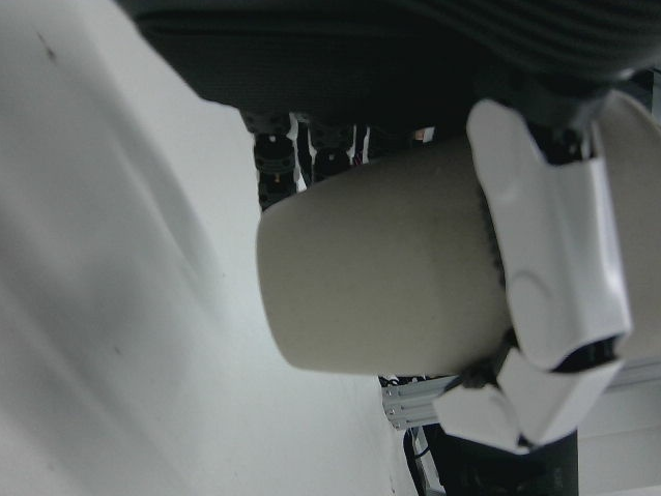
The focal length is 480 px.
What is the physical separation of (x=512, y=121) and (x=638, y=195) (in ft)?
0.112

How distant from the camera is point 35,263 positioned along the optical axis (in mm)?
149

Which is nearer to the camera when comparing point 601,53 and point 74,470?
point 601,53

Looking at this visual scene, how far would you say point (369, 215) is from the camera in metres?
0.107

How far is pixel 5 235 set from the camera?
5.56 inches

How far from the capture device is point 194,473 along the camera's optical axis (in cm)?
20.6

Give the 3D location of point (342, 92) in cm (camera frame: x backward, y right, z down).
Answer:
(-9.0, 0.2, -2.9)

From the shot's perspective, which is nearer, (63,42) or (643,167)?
(643,167)

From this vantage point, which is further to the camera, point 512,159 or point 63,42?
point 63,42

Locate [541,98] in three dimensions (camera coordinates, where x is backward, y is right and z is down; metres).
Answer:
(-0.070, 0.031, -0.022)

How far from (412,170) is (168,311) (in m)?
0.148

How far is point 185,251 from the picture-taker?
0.244 metres

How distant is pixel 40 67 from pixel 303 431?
27.8 centimetres

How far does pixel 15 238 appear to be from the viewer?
0.473ft

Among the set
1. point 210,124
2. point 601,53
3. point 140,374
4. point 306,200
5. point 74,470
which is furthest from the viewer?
point 210,124

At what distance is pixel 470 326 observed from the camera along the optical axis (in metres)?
0.101

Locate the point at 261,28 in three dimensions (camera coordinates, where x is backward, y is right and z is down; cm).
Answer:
(-7.8, -1.1, -3.6)

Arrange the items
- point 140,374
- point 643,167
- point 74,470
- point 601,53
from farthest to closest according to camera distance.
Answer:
point 140,374 > point 74,470 > point 643,167 > point 601,53

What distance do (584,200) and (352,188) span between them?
0.053 m

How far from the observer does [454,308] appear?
3.95 inches

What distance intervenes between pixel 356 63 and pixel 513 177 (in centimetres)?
3.3

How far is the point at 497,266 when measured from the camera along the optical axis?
3.72 inches
